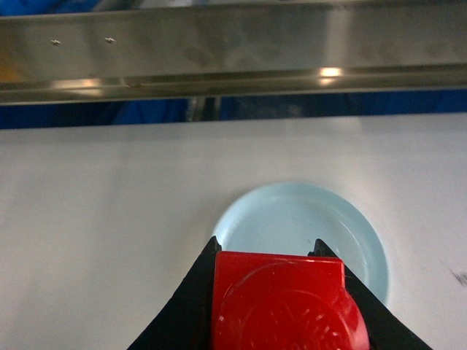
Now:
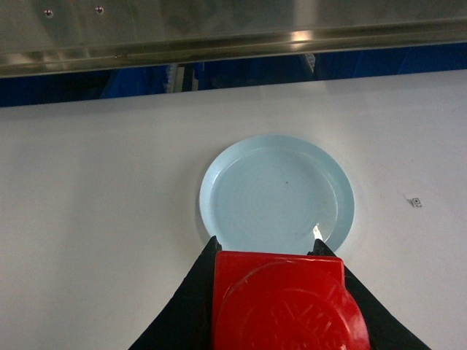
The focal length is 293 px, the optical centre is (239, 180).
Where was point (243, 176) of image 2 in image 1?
[259, 229]
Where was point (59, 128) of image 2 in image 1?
[67, 156]
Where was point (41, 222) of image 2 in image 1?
[35, 264]
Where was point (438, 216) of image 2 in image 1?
out of view
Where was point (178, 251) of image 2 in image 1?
hidden
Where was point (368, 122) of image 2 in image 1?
[408, 170]
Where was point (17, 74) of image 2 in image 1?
[24, 100]
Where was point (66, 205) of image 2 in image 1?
[63, 246]
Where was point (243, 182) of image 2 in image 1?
[258, 236]
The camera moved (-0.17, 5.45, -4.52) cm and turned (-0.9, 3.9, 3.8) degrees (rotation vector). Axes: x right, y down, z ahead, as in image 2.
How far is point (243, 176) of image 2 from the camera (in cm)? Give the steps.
Same point in image 1: (259, 229)
Lens distortion: small
Without the rotation = (259, 229) rotated by (0.9, -3.9, -3.8) degrees = (242, 223)
Disparity in y = 223 - 176 = 47 px
Pixels from centre = 223 - 180 = 43 px
Depth = (focal length * move down - pixels from centre * move ahead) / disparity = (293 * 5.45 - 43 * (-4.52)) / 47 = (1596.85 - (-194.36)) / 47 = 1791.21 / 47 = 38.1 cm
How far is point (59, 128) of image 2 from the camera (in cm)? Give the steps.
Same point in image 1: (67, 156)
Lens distortion: small
Without the rotation = (67, 156) rotated by (0.9, -3.9, -3.8) degrees = (37, 163)
Disparity in y = 163 - 128 = 35 px
Pixels from centre = 163 - 180 = -17 px
Depth = (focal length * move down - pixels from centre * move ahead) / disparity = (293 * 5.45 - (-17) * (-4.52)) / 35 = (1596.85 - 76.84) / 35 = 1520.01 / 35 = 43.4 cm
